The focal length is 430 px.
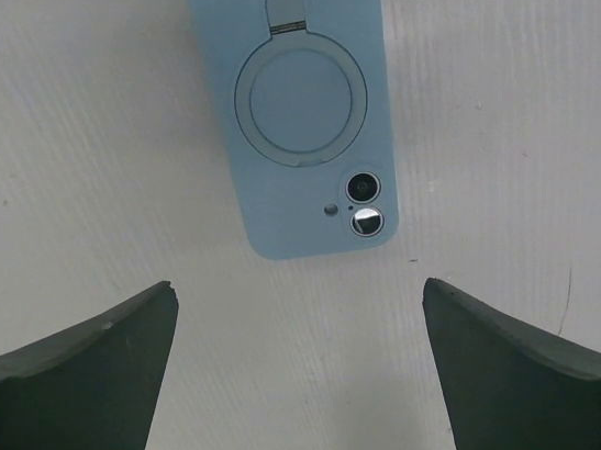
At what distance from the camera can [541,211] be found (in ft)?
0.709

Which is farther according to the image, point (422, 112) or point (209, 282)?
point (209, 282)

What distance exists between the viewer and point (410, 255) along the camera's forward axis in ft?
0.746

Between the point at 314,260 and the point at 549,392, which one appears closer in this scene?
the point at 549,392

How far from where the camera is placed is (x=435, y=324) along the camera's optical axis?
0.135 meters

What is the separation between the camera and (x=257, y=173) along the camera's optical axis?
0.202m

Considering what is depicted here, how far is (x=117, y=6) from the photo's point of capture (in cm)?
17.7

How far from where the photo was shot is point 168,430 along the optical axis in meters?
0.286

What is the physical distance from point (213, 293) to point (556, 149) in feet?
0.618

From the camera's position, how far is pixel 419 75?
188 millimetres

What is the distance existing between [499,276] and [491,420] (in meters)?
0.154

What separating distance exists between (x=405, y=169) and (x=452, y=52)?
0.054 metres

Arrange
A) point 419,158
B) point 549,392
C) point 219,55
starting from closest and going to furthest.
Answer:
1. point 549,392
2. point 219,55
3. point 419,158

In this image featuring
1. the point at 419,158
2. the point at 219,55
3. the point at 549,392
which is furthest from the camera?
the point at 419,158

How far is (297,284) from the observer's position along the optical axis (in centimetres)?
23.5

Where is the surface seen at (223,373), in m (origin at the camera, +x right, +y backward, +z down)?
(-0.048, -0.264, 0.093)

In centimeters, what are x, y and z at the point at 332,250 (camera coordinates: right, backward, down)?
(1.6, -21.9, 1.3)

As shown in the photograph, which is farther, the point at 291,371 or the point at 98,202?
the point at 291,371

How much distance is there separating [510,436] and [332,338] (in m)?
0.169

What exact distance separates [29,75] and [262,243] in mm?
127

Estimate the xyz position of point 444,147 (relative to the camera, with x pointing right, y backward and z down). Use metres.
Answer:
(0.068, -0.202, -0.036)

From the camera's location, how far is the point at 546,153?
0.203 metres

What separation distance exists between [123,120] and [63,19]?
0.045m
